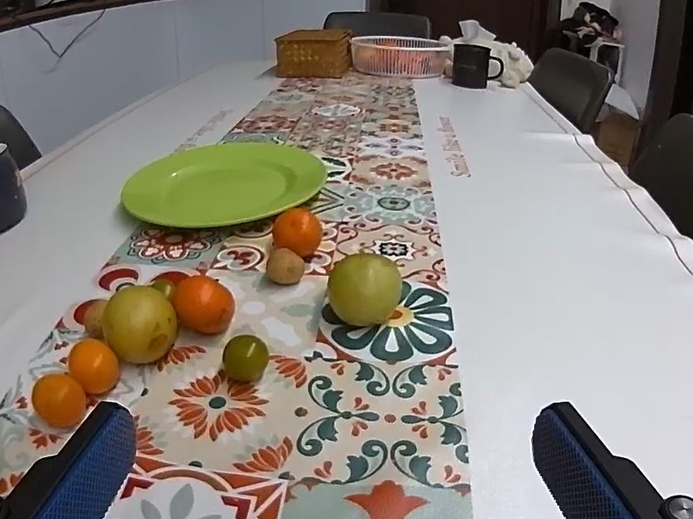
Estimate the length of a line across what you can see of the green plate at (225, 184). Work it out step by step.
Real span ≈ 21.9 cm
Opposite edges: (121, 196), (325, 172)
Span in the image = sqrt((325 - 121)^2 + (196 - 172)^2) = 205 px
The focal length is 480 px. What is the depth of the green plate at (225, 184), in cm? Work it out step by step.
Distance from the camera = focal length * real span / span in the image = 480 * 21.9 / 205 = 51.3 cm
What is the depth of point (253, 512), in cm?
20.7
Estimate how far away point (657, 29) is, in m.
1.512
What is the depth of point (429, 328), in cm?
32.4
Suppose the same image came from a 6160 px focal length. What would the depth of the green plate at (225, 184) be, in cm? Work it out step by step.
Distance from the camera = focal length * real span / span in the image = 6160 * 21.9 / 205 = 658.1 cm
